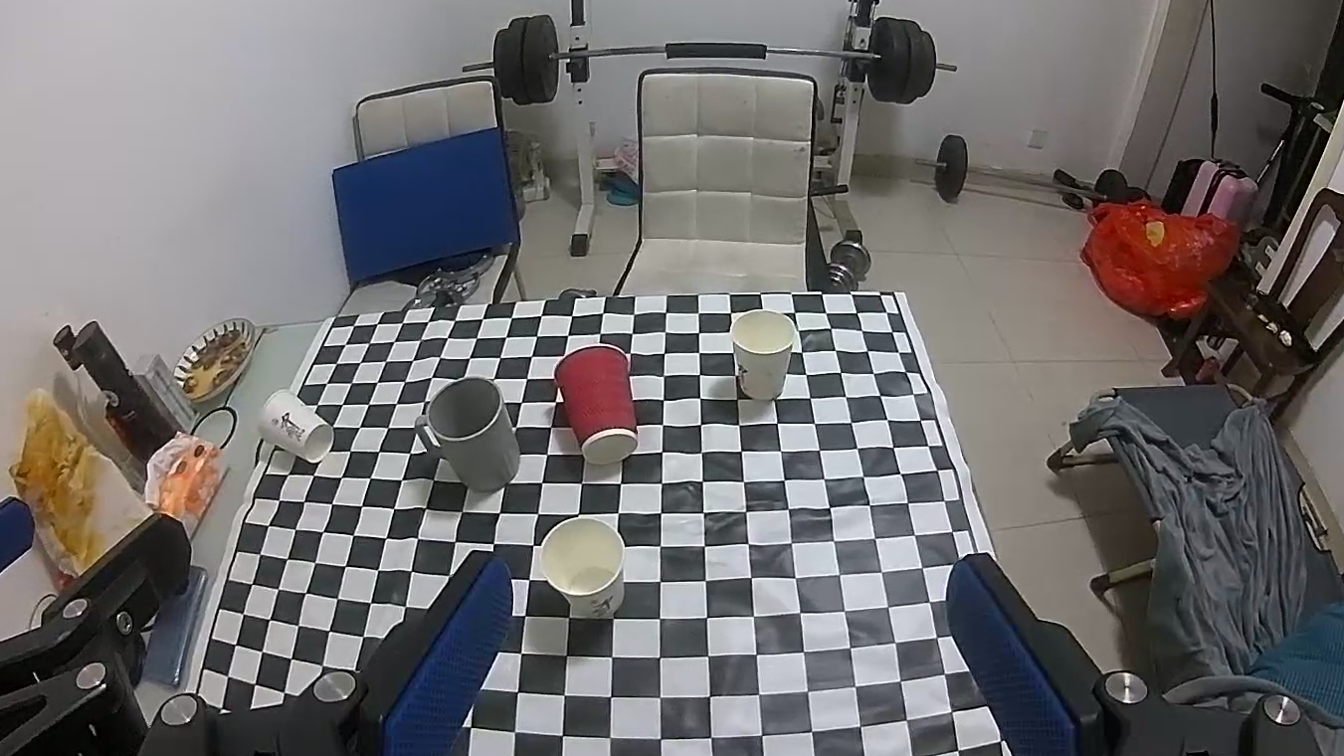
Suppose the picture is mirrored left-to-right. Is the white mug at (287, 424) then to the left or right of the white paper cup at (580, 554)?
Answer: Right
If rows were numbered upward starting from the bottom edge, which of the grey mug at (453, 424) or the white paper cup at (580, 554) would be in a lower-numbered row?
Answer: The white paper cup
Is the grey mug at (453, 424)'s pixel x-coordinate greater than half the image width?
Answer: No
If this photo is mirrored horizontally, which side of the white mug at (287, 424) will the red paper cup at (591, 379) be on, right or left?
Answer: Left
